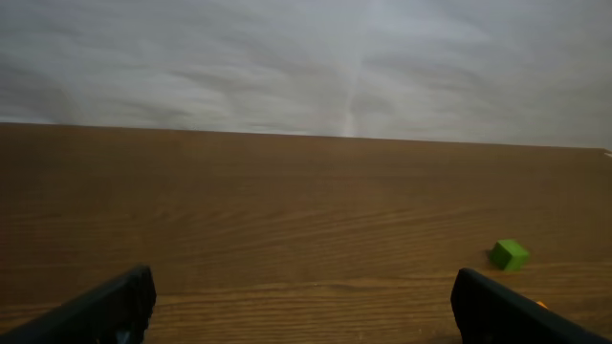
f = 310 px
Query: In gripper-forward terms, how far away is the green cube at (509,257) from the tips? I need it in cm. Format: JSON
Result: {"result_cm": 23.1}
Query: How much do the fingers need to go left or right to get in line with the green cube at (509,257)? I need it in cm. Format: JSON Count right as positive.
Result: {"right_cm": 23.9}
